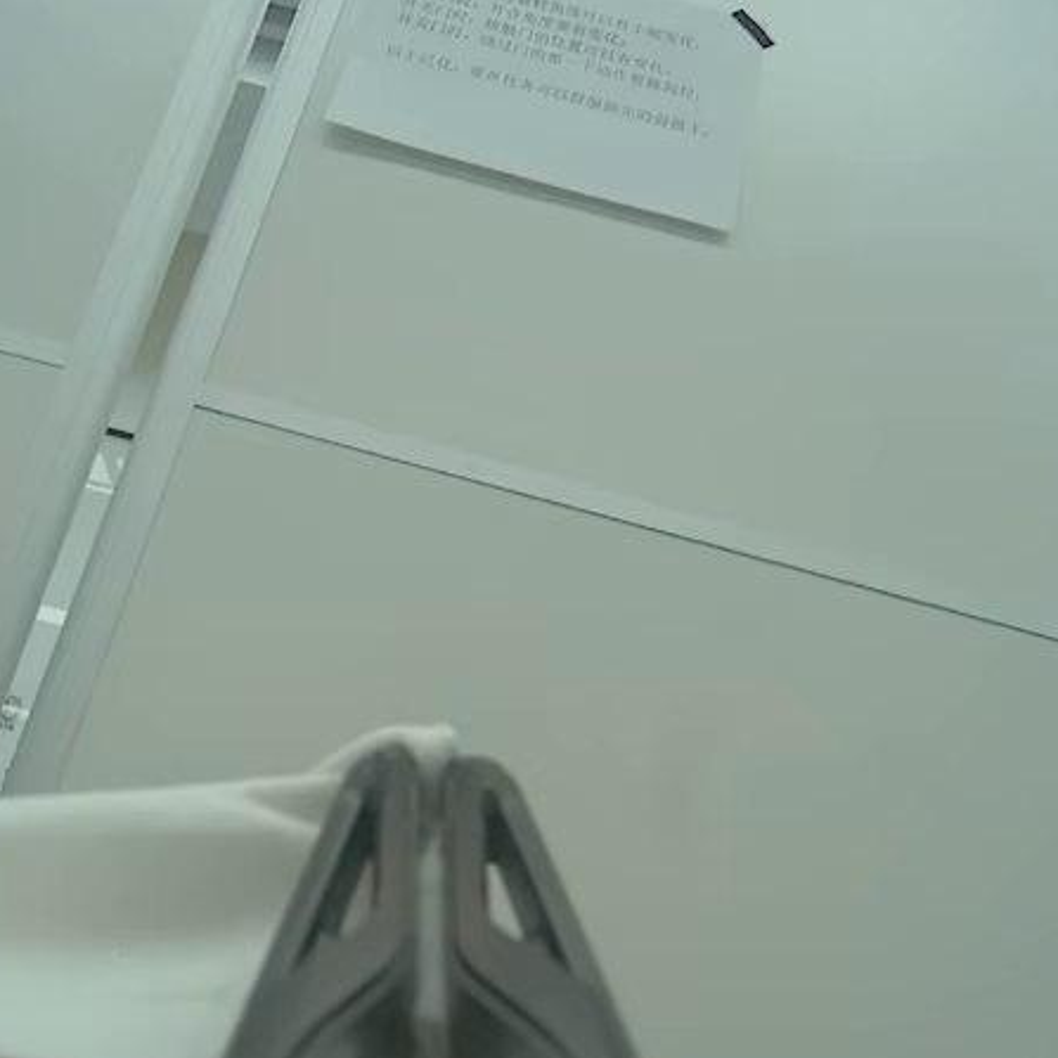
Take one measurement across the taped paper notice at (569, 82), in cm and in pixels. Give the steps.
True span ≈ 33.3 cm
Edge pixels: (352, 23), (749, 131)
Span in pixels = √((749 - 352)² + (131 - 23)²) = 411 px
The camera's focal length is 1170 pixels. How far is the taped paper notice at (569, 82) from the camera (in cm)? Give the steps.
Depth = focal length × true span / span in pixels = 1170 × 33.3 / 411 = 94.8 cm
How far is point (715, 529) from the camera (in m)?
0.828
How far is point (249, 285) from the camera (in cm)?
84.6
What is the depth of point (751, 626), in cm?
80.8
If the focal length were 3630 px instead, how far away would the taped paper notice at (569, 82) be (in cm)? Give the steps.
Depth = focal length × true span / span in pixels = 3630 × 33.3 / 411 = 294.1 cm
